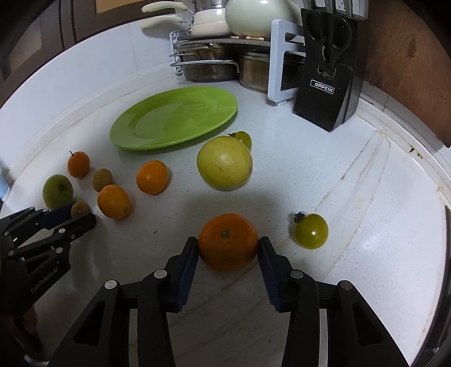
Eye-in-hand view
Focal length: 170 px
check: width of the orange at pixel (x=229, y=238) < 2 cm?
no

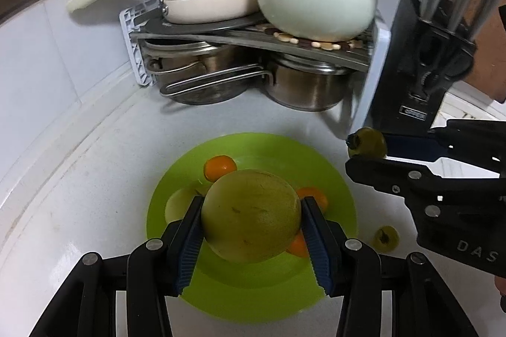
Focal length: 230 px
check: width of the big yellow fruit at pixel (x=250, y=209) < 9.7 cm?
yes

